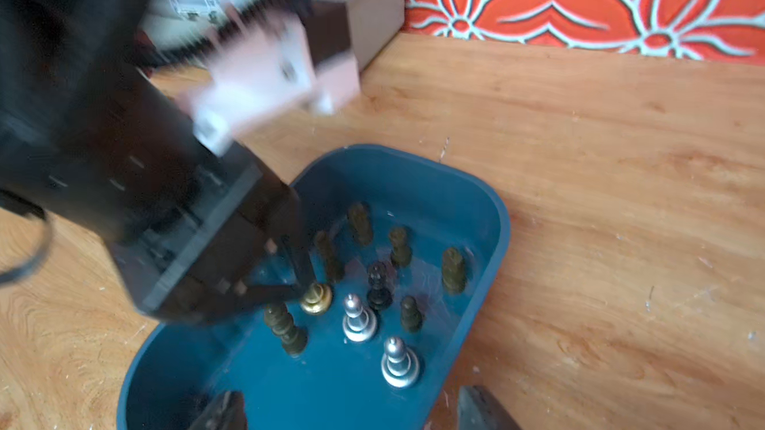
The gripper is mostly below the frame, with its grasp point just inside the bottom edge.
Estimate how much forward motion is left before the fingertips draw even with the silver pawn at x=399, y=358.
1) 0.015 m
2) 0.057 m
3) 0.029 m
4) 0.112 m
4
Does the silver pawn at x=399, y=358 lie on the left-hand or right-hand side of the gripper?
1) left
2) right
2
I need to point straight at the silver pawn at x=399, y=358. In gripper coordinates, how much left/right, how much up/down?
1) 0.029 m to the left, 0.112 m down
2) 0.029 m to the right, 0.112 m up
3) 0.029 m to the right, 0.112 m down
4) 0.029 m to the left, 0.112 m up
3
